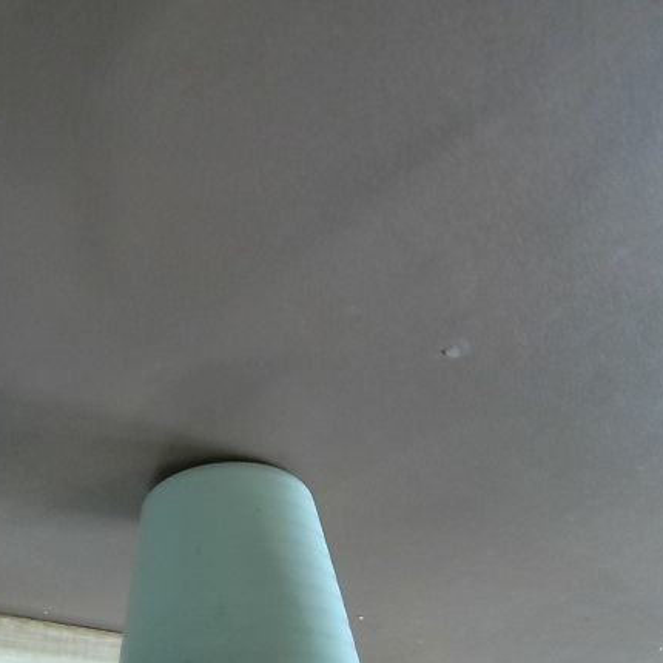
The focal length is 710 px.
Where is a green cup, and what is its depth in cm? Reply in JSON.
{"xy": [239, 646], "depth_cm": 17.5}
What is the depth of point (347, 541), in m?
0.28
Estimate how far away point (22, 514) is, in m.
0.25
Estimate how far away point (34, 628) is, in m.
0.33
